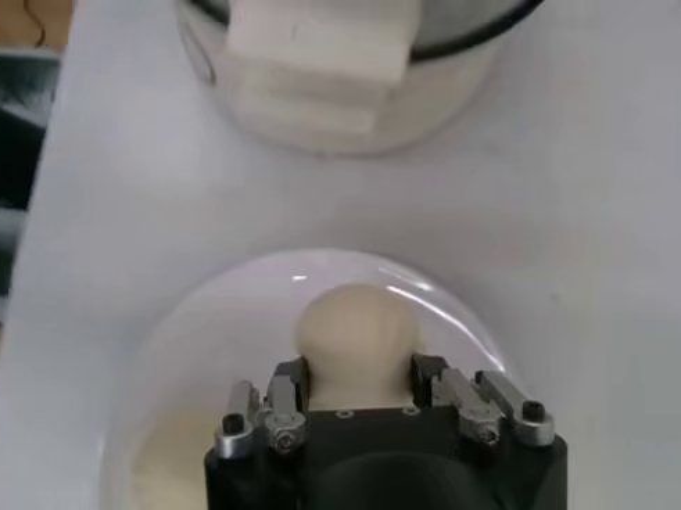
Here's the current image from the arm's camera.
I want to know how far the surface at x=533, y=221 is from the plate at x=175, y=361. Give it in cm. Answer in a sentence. It comes to 32.2 cm.
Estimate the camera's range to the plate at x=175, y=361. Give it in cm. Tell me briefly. Looks like 33.9 cm.
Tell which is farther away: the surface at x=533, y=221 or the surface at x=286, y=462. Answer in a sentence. I think the surface at x=533, y=221.
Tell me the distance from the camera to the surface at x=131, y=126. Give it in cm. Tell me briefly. Close to 39.1 cm.
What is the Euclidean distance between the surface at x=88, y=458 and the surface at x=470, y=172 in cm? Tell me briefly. Best guess: 38.6 cm.
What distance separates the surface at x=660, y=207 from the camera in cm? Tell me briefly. 42.3 cm or so.
